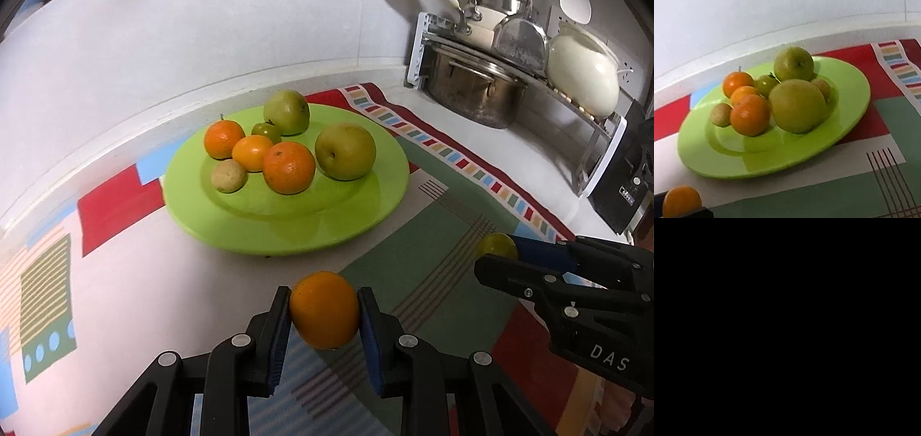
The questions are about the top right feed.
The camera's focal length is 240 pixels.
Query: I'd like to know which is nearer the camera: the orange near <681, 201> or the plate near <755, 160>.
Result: The orange
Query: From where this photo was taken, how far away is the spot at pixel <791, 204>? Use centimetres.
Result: 16.6 cm
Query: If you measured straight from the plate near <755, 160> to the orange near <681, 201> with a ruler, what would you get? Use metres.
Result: 0.072 m
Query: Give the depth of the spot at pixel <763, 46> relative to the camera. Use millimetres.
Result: 360 mm
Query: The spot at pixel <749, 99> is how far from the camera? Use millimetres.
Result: 233 mm
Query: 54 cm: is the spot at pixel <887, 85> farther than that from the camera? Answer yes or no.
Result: No
